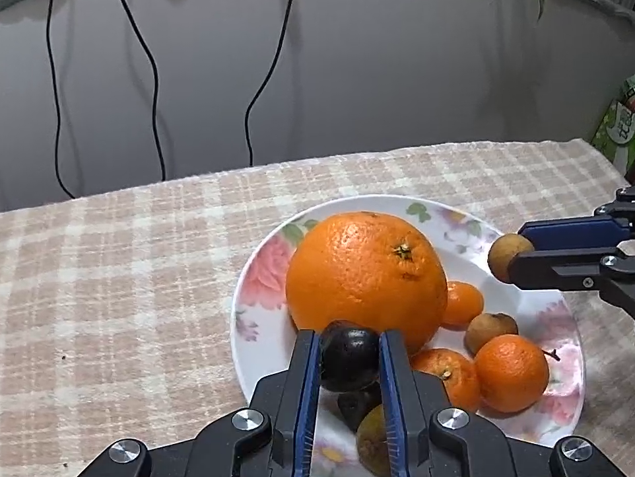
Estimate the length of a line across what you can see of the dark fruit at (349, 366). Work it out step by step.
Physical span ≈ 2.3 cm
Edges: (349, 322), (349, 392)
Span in the image = 392 − 322 = 70 px
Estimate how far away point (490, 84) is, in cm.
56.6
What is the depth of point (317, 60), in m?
0.441
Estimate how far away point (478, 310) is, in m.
0.208
